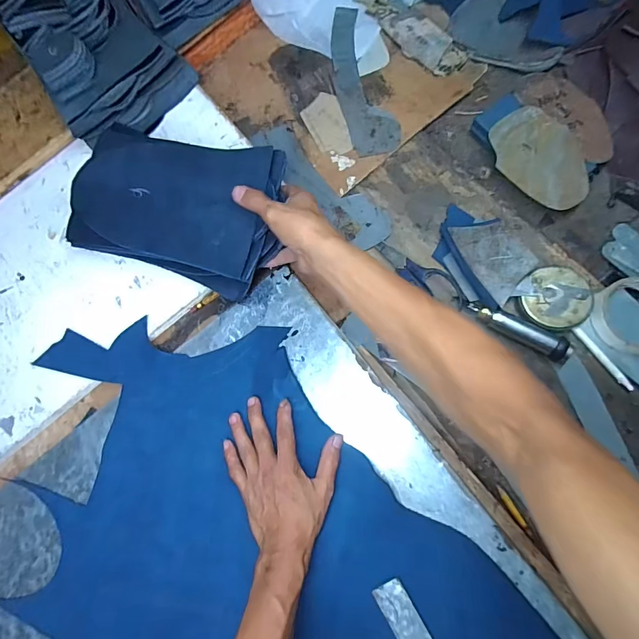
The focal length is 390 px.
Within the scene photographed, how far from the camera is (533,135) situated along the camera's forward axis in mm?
496

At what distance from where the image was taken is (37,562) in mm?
477

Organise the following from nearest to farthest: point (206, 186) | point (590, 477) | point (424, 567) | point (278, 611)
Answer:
point (590, 477) < point (278, 611) < point (424, 567) < point (206, 186)

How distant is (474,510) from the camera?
1.337 feet

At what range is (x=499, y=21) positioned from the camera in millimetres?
561

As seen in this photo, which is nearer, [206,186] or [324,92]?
[206,186]

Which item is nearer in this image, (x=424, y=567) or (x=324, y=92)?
(x=424, y=567)

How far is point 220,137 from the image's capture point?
21.33 inches

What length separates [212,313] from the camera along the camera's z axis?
51.8 cm

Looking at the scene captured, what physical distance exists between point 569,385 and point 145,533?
0.527 m

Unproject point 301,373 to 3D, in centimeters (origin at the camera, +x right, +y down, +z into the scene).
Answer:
(-2.2, 6.7, 47.7)

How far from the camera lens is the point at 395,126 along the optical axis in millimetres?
549

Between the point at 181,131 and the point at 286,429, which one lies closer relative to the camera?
the point at 286,429

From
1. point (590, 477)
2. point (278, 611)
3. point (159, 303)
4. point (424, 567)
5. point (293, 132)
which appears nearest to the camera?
point (590, 477)

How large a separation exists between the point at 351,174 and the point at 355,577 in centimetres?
50.0

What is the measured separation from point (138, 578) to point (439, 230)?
565 mm

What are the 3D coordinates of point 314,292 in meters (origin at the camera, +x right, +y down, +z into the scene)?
(-0.007, -0.036, 0.500)

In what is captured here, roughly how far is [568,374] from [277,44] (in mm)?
627

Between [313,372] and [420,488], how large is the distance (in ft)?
0.581

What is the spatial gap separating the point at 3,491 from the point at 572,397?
2.375 feet

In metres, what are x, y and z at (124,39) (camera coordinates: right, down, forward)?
(-0.265, -0.382, 0.526)

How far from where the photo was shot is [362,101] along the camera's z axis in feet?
1.849

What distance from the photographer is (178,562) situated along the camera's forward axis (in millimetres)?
450
